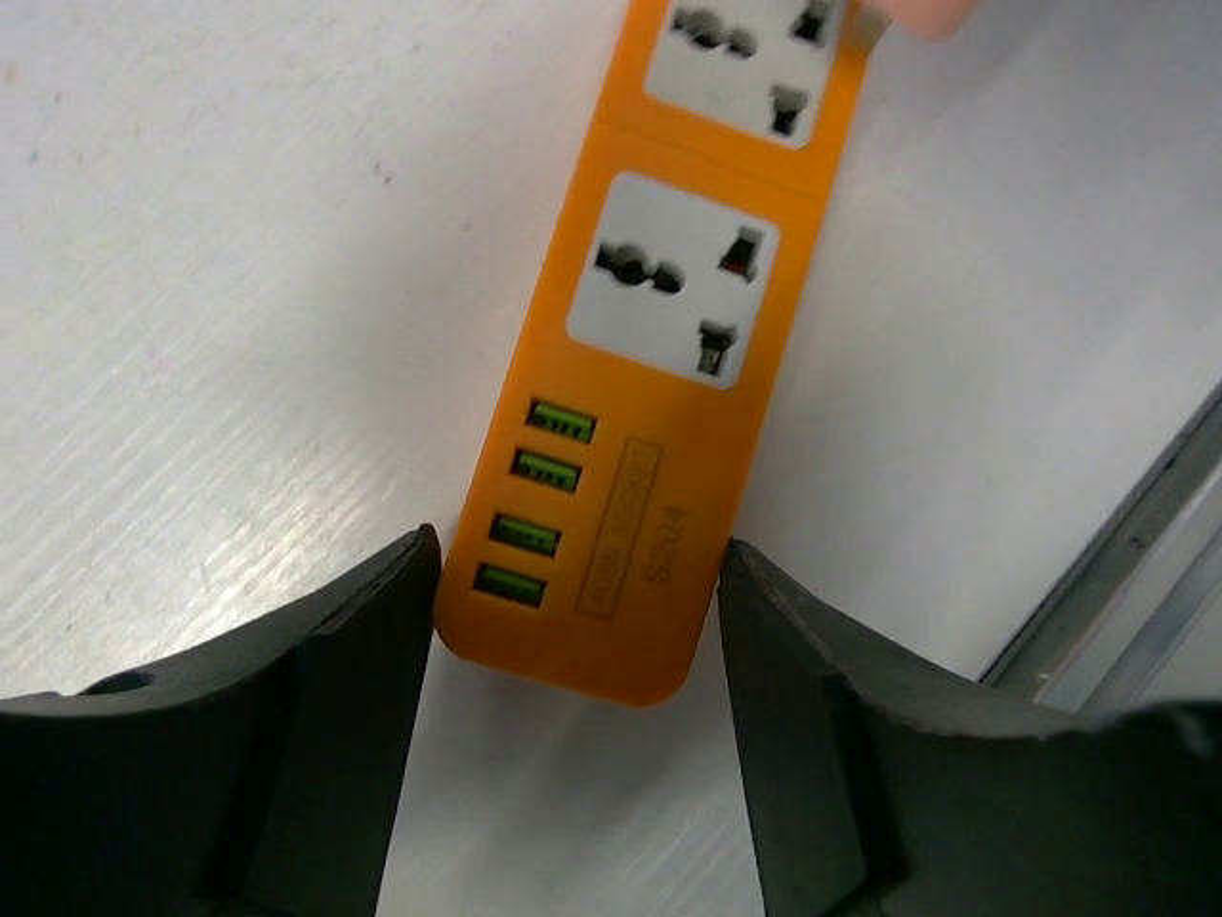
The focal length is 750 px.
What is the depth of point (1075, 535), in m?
0.182
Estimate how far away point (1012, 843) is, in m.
0.049
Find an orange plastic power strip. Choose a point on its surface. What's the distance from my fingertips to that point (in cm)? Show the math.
Where the fingertips would meet: pixel (578, 552), depth ~ 14.9 cm
Orange plastic power strip: pixel (592, 535), depth ~ 13.6 cm
Forward = object depth - fingertip depth = 13.6 - 14.9 = -1.3 cm
Right of the fingertips ~ 0.3 cm
Down from the fingertips ~ -0.5 cm
Total distance = sqrt(forward**2 + right**2 + down**2) = sqrt((-1.3)**2 + 0.3**2 + (-0.5)**2) = 1.4 cm
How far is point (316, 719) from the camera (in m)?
0.088
